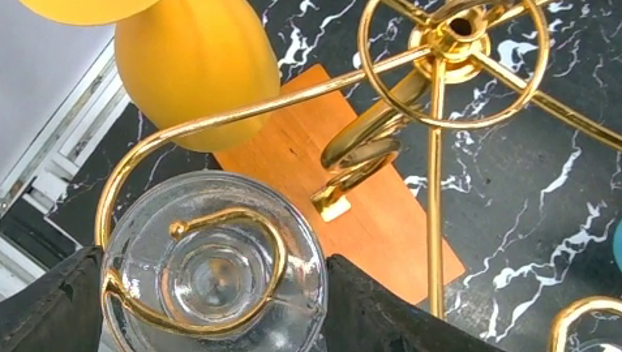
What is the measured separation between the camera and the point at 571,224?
0.51 m

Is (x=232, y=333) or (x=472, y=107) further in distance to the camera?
(x=472, y=107)

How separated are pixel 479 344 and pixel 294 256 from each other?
0.06 m

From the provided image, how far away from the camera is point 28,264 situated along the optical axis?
46.2cm

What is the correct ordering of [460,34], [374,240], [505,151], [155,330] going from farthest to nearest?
[505,151], [374,240], [460,34], [155,330]

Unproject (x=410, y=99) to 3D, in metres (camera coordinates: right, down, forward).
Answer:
(0.033, -0.026, 0.202)

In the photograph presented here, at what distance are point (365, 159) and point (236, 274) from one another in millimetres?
179

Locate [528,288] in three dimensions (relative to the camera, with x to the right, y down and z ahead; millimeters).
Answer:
(176, 94, 493)

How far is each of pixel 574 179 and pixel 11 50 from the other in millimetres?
476

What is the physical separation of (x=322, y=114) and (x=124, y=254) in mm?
359

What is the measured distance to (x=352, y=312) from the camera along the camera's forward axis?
10.2cm

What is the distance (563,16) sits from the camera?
543 millimetres

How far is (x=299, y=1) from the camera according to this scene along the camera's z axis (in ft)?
1.73

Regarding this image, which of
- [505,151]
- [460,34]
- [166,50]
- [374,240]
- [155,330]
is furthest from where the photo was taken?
[505,151]

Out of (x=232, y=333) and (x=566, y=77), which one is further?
(x=566, y=77)

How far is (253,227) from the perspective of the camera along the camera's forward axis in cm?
14.6

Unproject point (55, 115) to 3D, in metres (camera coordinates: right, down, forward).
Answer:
(-0.248, -0.060, 0.520)

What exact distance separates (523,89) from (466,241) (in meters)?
0.33

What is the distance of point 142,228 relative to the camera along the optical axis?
0.464ft

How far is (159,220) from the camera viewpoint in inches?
5.63

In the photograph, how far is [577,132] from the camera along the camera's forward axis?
1.716 feet

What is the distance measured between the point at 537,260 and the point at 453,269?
7.8cm

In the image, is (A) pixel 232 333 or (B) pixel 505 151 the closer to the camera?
(A) pixel 232 333
